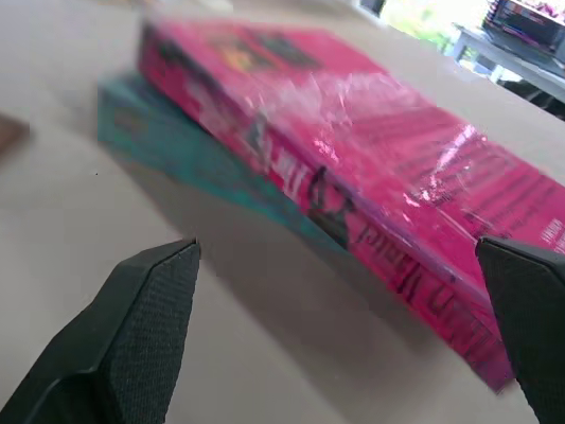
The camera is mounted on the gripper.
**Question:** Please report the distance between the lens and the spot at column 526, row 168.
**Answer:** 25.8 centimetres.

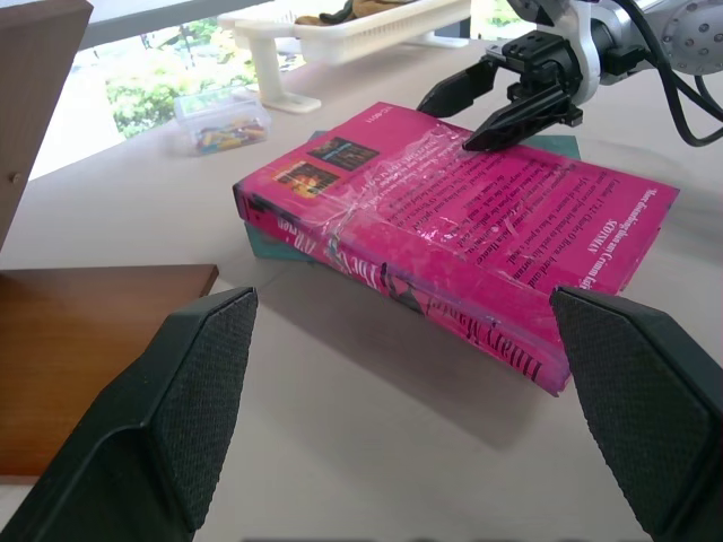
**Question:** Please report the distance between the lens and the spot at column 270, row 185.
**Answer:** 29.4 centimetres.

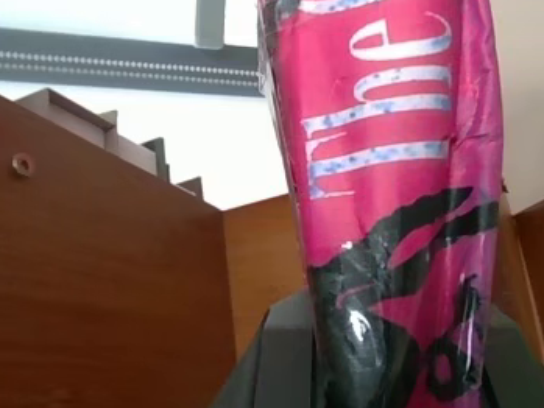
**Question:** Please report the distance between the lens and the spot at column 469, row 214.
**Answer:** 6.4 centimetres.

